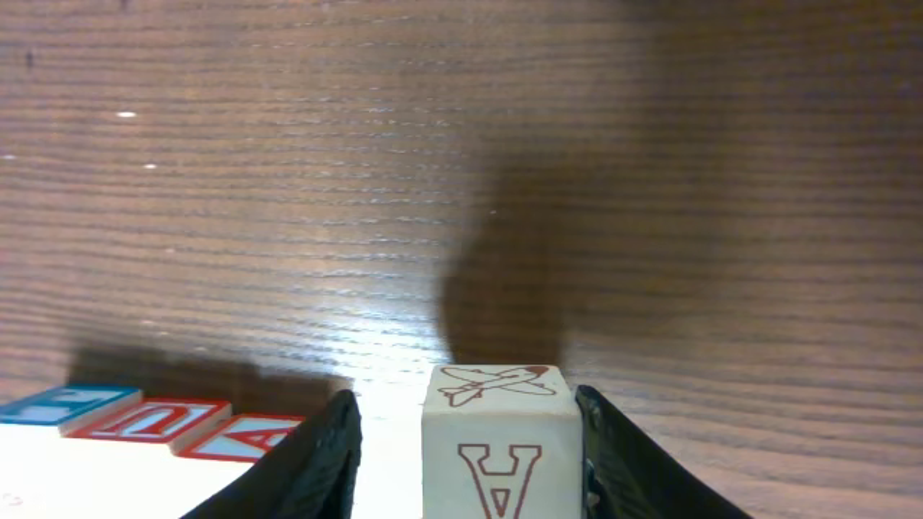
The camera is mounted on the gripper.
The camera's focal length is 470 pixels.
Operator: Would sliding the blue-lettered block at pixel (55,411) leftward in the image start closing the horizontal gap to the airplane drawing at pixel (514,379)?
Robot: no
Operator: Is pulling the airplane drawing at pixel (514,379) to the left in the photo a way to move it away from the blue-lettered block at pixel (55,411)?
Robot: no
